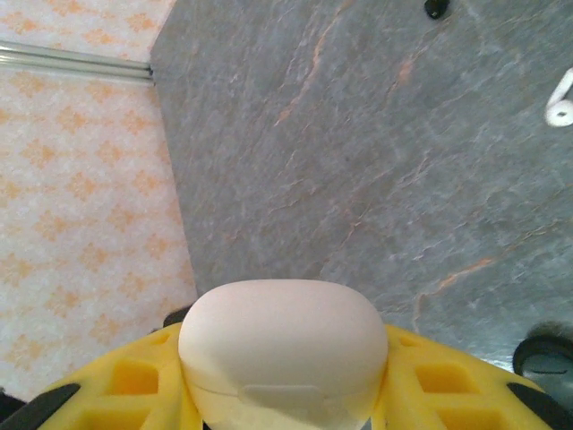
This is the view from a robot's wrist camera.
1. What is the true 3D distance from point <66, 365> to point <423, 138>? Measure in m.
0.70 m
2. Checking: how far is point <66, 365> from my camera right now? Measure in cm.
62 cm
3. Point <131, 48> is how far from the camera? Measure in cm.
74 cm
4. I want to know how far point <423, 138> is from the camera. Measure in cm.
29 cm
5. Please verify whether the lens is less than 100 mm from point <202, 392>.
yes
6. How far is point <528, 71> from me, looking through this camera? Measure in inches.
9 in
